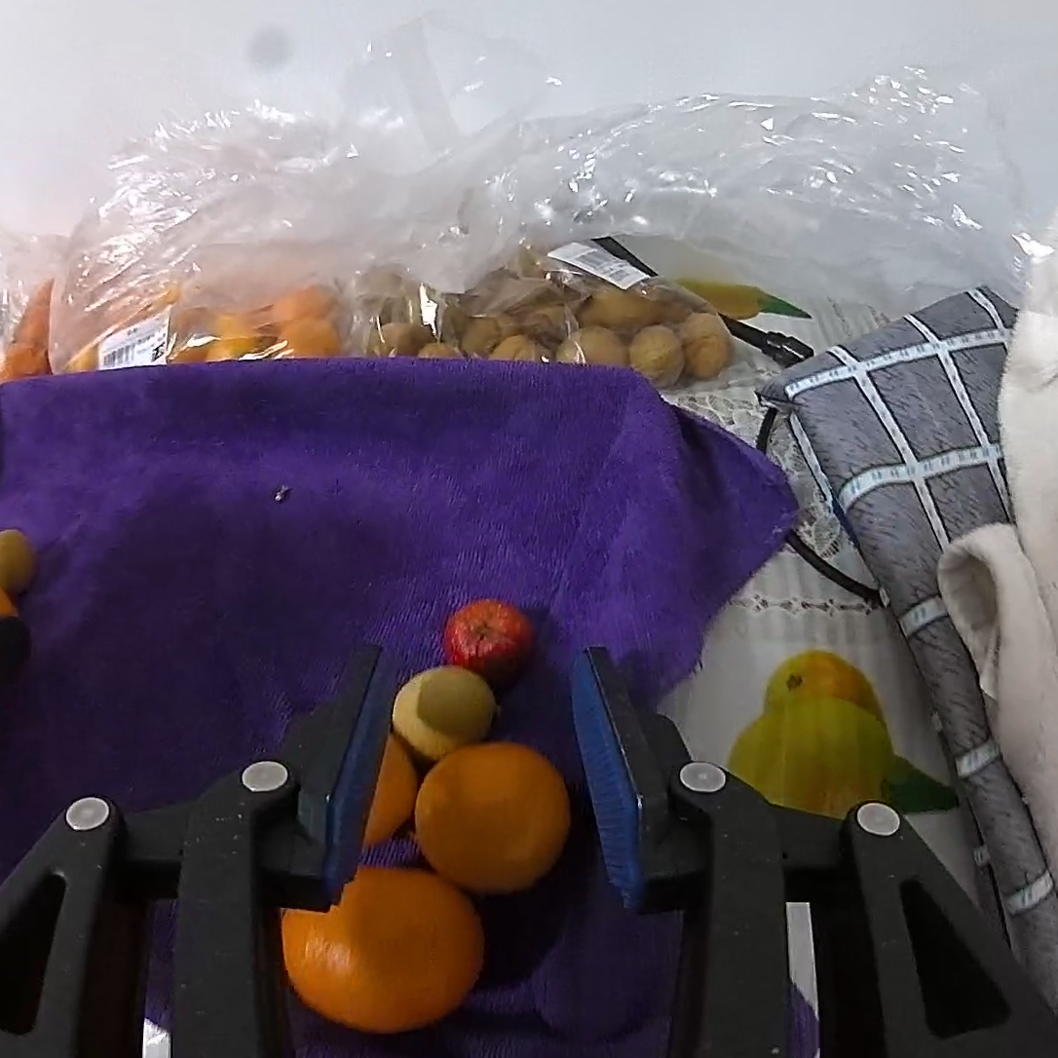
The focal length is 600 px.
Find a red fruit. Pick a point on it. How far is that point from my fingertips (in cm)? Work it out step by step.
Where the fingertips would meet: pixel (487, 675), depth ≈ 12.9 cm
Red fruit: pixel (489, 637), depth ≈ 15.0 cm
Forward = object depth - fingertip depth = 15.0 - 12.9 = 2.1 cm
Right of the fingertips ≈ 0.1 cm
Down from the fingertips ≈ -0.4 cm
Straight-line distance = √(forward² + right² + down²) = √(2.1² + 0.1² + (-0.4)²) = 2.1 cm
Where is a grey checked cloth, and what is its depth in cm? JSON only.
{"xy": [895, 422], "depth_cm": 15.8}
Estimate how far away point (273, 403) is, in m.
0.214
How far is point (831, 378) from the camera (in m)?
0.172
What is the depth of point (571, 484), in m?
0.187
